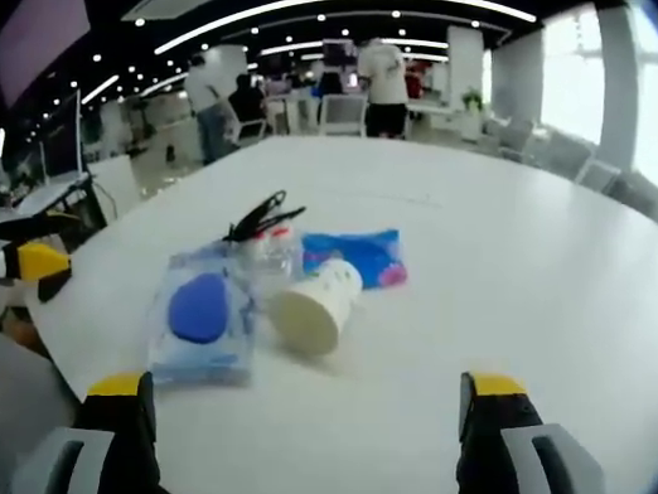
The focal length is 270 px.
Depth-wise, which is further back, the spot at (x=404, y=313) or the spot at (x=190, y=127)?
The spot at (x=190, y=127) is the more distant one.
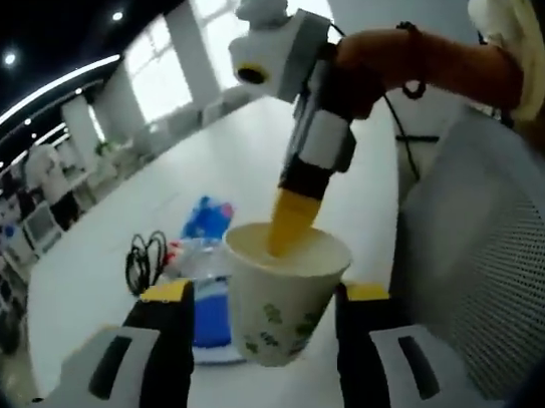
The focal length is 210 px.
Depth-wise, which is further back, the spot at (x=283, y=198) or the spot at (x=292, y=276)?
The spot at (x=283, y=198) is the more distant one.
